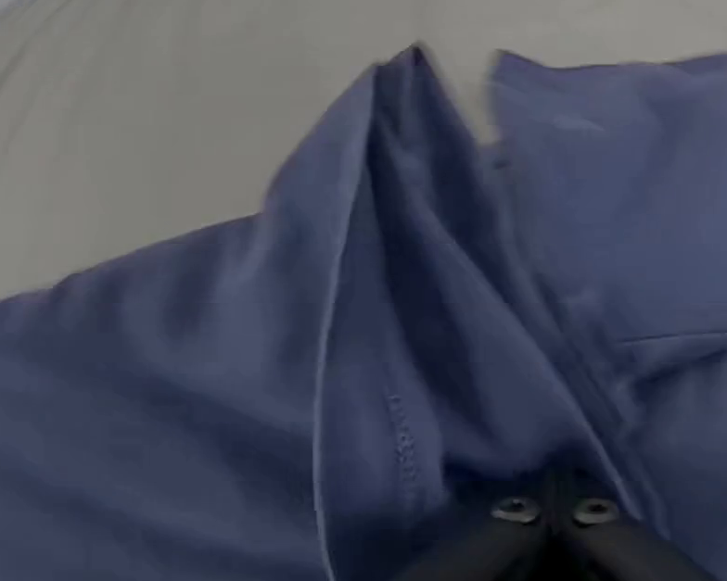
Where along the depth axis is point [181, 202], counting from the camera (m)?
Estimated at 0.220 metres.

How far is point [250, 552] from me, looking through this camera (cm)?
Maybe 14.4 centimetres.

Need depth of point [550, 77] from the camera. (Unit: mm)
Somewhere near 208 millimetres.

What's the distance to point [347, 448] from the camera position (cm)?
That's 13.9 centimetres.

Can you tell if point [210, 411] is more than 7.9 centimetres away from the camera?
yes

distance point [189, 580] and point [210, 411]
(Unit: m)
It comes to 0.053 metres.

